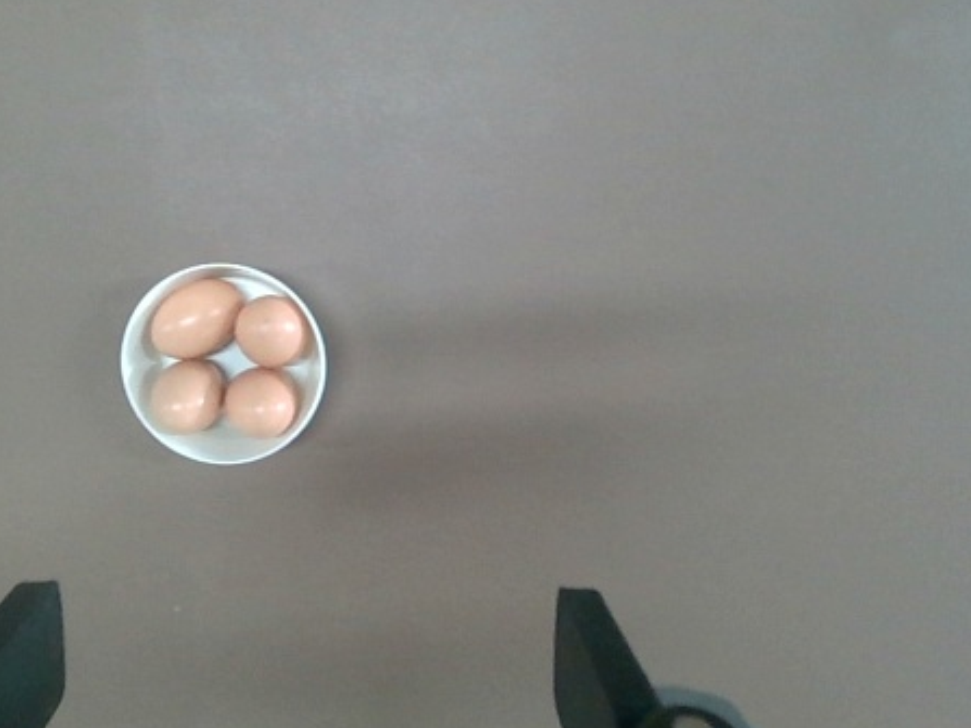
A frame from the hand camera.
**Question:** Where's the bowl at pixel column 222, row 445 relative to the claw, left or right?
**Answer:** Left.

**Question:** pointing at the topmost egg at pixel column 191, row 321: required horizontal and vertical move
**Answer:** 9.2 cm left, 1.0 cm up.

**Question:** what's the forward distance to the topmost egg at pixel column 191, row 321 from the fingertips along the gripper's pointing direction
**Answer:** Roughly 33.1 cm.

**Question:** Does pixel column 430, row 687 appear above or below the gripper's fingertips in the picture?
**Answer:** Below.

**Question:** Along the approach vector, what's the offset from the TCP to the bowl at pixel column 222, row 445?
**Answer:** Roughly 33.2 cm.

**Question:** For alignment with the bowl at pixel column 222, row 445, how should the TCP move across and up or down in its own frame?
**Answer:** 7.7 cm left, 6.4 cm down.

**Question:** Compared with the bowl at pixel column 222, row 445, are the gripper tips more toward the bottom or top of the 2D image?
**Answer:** Bottom.

